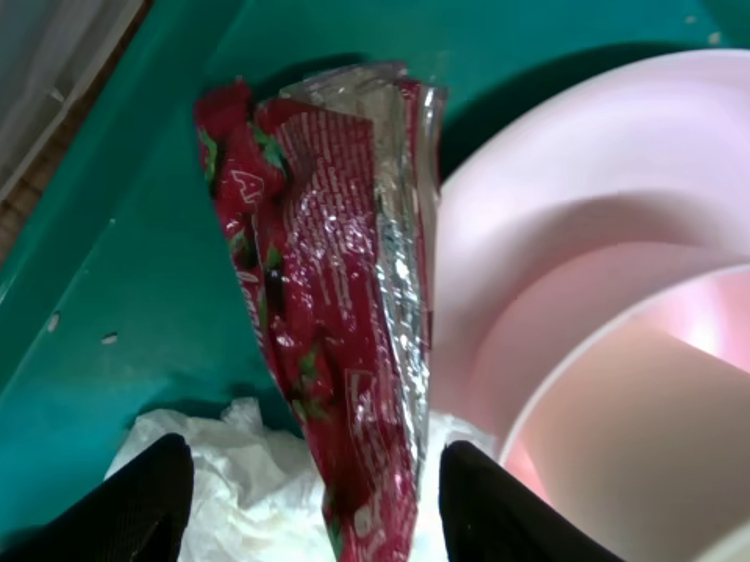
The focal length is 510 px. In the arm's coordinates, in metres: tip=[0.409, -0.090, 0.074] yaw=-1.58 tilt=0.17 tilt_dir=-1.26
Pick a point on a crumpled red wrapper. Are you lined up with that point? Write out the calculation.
Crumpled red wrapper: at (333, 297)
Going straight down, the gripper lands at: (295, 372)
Error right in the image ≈ 0.009 m
Error up in the image ≈ 0.019 m
Image right, in the arm's axes = (cos(yaw), sin(yaw)) = (cos(-1.58), sin(-1.58)) = (-0.009, -1.000)
Image up, in the arm's axes = (-sin(yaw), cos(yaw)) = (1.000, -0.009)
Move = error right × image right + error up × image up = 0.009 × (-0.009, -1.000) + 0.019 × (1.000, -0.009) = (0.019, -0.009) m
New position = tip + move = (0.409, -0.090) + (0.019, -0.009) = (0.428, -0.099) m
Length of the move = √(0.019² + (-0.009)²) = 0.021 m
Lined up (within 0.02 m)? 0.021 ≥ 0.02, so no
